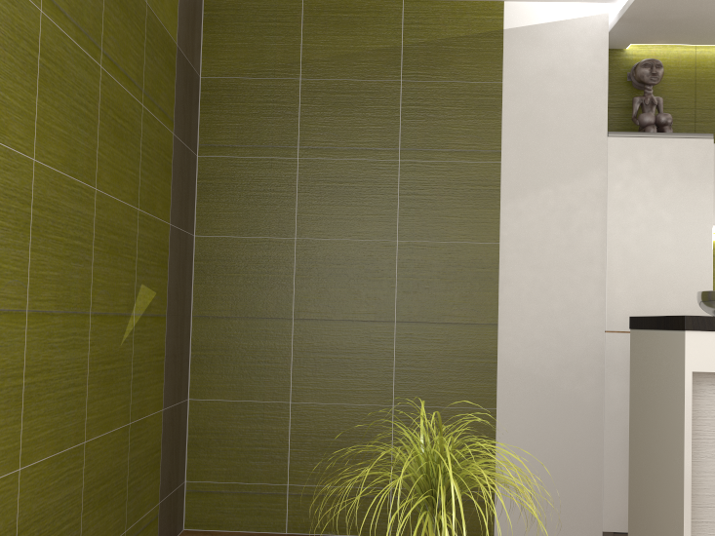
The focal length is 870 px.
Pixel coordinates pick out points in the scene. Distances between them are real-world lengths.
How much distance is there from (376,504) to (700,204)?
88.0 inches

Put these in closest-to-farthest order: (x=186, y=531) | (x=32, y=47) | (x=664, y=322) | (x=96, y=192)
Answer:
(x=32, y=47), (x=96, y=192), (x=664, y=322), (x=186, y=531)

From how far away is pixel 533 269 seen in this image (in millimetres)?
4403

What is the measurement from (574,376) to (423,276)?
2.98 feet

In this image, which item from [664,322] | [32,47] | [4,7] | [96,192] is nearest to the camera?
[4,7]

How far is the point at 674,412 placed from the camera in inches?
123

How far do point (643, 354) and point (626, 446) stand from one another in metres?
1.02

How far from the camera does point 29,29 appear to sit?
7.56 ft

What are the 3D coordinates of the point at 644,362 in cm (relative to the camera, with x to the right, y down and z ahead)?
(115, 38, 348)

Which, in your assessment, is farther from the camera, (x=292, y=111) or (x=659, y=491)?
(x=292, y=111)

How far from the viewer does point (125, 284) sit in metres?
3.24

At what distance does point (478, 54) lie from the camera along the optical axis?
4472 mm

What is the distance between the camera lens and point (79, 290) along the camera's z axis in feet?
8.98

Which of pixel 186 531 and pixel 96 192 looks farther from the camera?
pixel 186 531

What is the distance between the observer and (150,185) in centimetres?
357

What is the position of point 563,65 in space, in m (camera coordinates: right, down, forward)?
(1.06, -1.04, 4.46)

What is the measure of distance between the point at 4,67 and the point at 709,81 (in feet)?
13.2

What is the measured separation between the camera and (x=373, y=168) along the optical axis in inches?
175

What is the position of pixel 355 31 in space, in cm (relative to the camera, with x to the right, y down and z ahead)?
(-1, -122, 449)

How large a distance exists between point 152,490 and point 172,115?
166 centimetres

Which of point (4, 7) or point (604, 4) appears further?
point (604, 4)

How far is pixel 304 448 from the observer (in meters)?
4.37

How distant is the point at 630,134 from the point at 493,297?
109 cm
